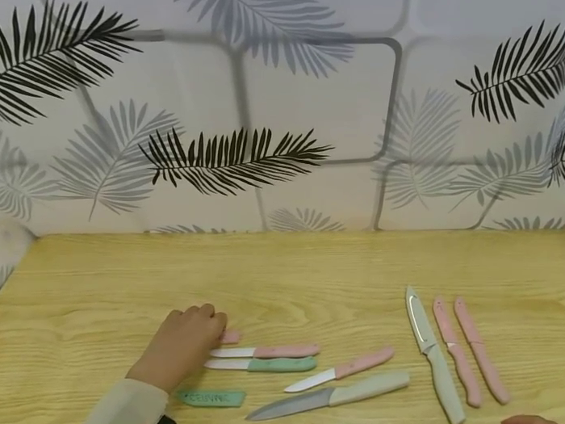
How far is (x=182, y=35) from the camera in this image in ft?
1.528

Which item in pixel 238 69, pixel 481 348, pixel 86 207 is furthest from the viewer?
pixel 86 207

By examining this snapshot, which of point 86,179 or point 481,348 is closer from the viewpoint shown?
point 481,348

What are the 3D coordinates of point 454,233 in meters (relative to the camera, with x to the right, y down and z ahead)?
(0.313, 0.043, 0.731)

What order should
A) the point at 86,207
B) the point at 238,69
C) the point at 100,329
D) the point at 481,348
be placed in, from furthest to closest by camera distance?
the point at 86,207
the point at 100,329
the point at 481,348
the point at 238,69

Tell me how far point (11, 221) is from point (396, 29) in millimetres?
655

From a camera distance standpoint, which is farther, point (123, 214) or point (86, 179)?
point (123, 214)

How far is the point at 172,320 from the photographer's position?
1.770 ft

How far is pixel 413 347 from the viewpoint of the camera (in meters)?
0.561

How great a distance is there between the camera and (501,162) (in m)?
0.567

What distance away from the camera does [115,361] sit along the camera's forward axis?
59.2 cm

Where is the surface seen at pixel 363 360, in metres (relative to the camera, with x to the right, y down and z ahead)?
(0.109, 0.216, 0.552)

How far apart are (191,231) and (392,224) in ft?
1.161

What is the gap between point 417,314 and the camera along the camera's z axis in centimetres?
59.6

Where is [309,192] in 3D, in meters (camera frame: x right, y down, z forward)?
(0.045, -0.034, 0.655)

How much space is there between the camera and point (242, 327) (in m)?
0.608

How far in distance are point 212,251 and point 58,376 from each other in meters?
0.272

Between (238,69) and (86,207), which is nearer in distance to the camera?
(238,69)

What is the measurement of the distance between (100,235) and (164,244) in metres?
0.118

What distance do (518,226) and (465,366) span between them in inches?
12.64

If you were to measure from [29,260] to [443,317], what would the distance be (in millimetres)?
662

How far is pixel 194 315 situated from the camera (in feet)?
1.787

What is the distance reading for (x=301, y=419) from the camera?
0.510 m
